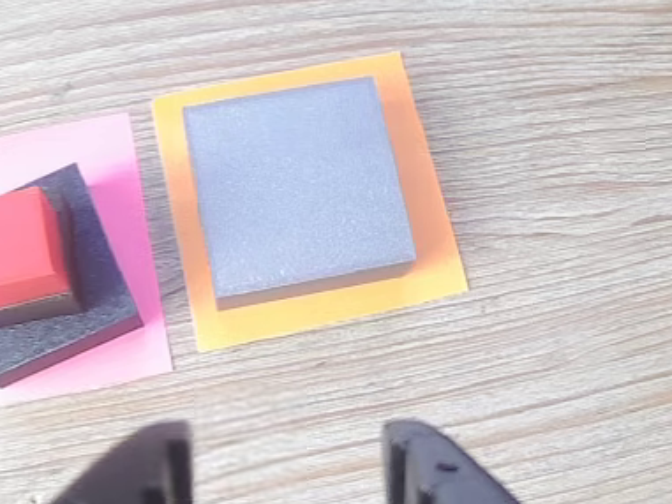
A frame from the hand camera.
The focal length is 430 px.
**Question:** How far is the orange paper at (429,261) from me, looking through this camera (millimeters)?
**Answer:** 298 millimeters

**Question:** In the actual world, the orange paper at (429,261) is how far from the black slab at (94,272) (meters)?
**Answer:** 0.22 meters

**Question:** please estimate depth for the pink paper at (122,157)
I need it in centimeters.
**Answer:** 29 centimeters

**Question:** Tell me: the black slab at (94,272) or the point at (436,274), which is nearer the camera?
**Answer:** the black slab at (94,272)

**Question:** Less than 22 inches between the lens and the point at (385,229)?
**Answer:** yes

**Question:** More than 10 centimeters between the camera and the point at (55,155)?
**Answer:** yes

